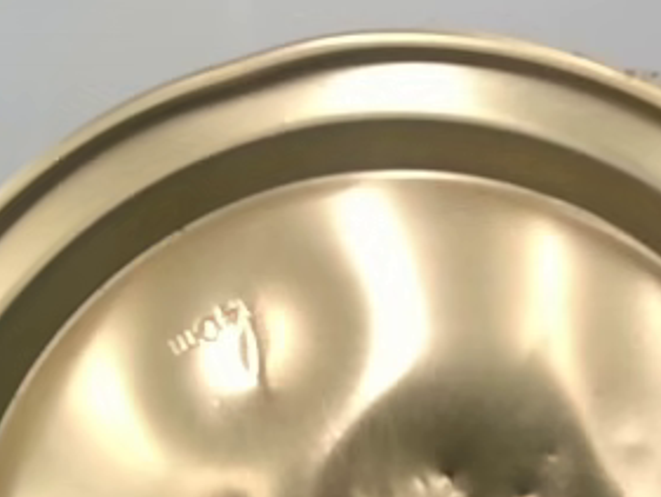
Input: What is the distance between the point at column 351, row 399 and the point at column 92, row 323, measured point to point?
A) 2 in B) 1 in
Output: A)
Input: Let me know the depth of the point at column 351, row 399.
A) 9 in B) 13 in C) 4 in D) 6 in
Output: D)
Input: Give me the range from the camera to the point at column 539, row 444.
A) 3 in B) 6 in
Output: B)
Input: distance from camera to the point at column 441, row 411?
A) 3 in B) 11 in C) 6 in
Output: C)
